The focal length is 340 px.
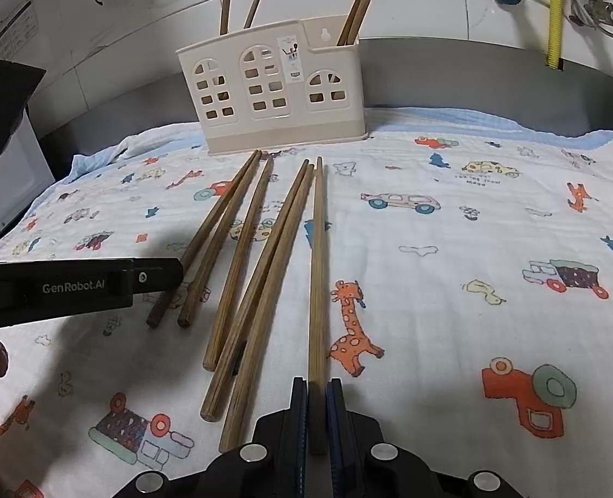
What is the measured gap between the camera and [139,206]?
0.309 m

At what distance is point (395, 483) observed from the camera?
2.27 inches

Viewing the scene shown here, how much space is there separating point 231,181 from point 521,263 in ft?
0.816

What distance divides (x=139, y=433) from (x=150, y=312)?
75 mm

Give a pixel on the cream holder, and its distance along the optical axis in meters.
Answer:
[278, 98], 0.328 meters

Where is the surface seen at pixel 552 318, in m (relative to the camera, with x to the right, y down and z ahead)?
(0.119, 0.028, 0.127)

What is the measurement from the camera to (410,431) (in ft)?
0.335

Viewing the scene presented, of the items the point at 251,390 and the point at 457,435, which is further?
the point at 251,390

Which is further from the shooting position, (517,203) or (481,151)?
(481,151)

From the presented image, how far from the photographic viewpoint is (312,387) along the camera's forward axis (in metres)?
0.122

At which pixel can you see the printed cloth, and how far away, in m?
[531,218], 0.194 m

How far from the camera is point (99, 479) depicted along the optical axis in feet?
0.318

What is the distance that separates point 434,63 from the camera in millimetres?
366

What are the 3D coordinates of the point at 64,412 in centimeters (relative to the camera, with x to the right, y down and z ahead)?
(-13.1, 8.0, 12.7)

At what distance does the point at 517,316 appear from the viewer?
0.133 meters

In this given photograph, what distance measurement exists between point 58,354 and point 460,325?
0.762 feet

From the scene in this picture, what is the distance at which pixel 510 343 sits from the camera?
12.3cm

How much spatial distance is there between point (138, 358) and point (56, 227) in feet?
1.036

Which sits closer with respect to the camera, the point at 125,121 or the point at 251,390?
the point at 251,390
